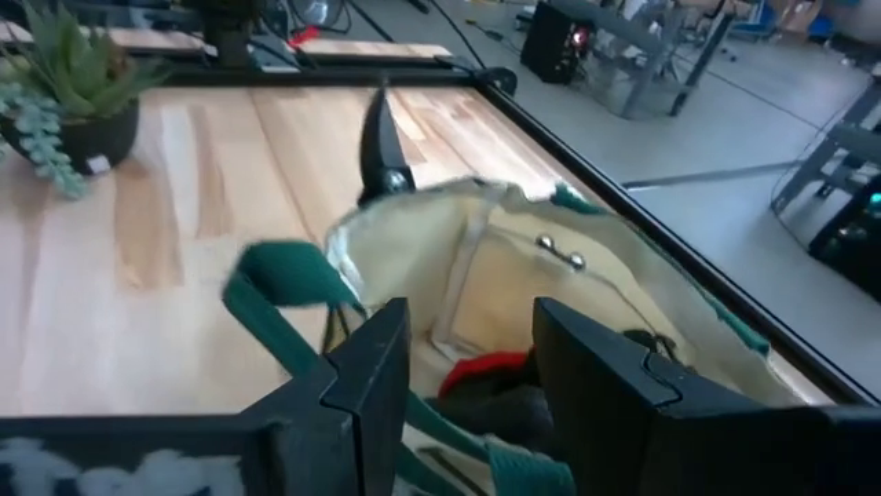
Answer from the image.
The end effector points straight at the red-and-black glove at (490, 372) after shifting 0.5 inches to the right and 2.7 inches down.
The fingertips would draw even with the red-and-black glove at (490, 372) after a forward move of 2.9 inches.
